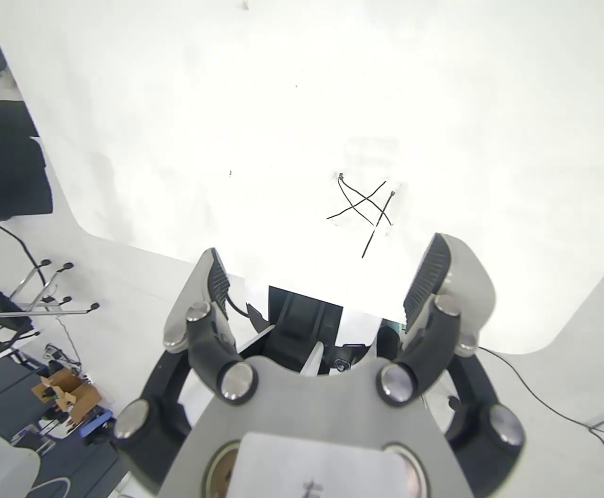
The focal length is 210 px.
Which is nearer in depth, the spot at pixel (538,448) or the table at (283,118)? Measured from the camera, the closer of the spot at pixel (538,448) and the table at (283,118) is the table at (283,118).
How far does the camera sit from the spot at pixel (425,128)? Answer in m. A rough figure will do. The camera sees the spot at pixel (425,128) at a depth of 0.25 metres.
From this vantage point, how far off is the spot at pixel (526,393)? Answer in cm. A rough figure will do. Seen from the camera, the spot at pixel (526,393) lies at a depth of 110 centimetres.
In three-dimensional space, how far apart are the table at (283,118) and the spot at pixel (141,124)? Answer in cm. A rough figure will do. The segment joining the table at (283,118) and the spot at pixel (141,124) has a length of 27 centimetres.
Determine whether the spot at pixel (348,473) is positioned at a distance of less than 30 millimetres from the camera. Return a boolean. false
